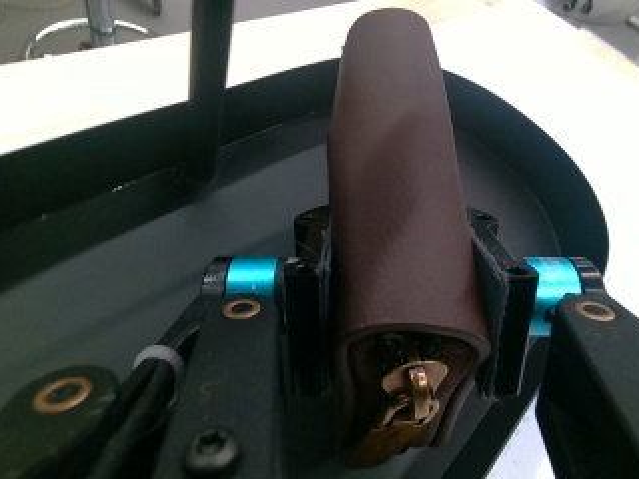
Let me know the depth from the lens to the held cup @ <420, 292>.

I can't spot any held cup.

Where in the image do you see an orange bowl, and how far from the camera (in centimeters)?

I can't tell, because I don't see any orange bowl.

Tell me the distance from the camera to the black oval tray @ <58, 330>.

13.5 cm

